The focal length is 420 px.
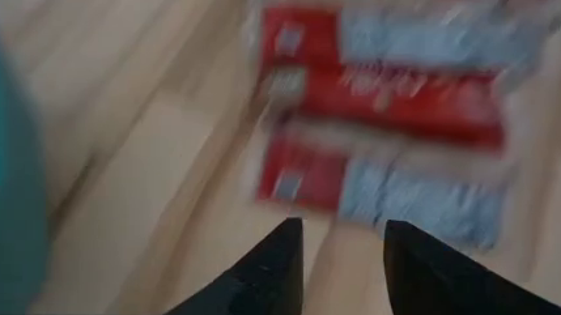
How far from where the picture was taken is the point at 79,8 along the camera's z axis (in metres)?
0.285

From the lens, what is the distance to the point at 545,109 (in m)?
0.319

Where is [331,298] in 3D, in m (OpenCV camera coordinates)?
(0.031, 0.084, 0.249)

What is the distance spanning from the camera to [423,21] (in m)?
0.327

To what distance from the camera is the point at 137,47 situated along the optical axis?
28.2 centimetres

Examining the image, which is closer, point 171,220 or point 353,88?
point 171,220

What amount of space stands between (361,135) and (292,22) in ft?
0.316

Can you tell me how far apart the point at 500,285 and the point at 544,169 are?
0.937 ft

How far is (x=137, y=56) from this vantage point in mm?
280

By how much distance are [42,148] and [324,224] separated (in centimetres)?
17.1

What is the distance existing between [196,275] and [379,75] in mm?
184

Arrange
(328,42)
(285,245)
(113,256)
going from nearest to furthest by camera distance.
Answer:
1. (285,245)
2. (113,256)
3. (328,42)

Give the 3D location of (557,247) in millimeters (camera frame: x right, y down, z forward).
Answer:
(196, 64, 282)

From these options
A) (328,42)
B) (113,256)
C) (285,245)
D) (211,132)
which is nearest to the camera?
(285,245)

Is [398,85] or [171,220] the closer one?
[171,220]

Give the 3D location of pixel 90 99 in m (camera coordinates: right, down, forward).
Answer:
(-0.115, -0.035, 0.266)

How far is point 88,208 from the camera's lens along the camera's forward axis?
0.804ft

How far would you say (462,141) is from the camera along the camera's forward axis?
29.7cm

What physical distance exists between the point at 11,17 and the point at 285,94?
17.7 cm

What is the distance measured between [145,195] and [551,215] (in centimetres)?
27.7

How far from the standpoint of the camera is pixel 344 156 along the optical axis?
281mm

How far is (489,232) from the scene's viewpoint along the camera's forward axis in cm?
27.9

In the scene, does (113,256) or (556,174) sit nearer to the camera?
(113,256)
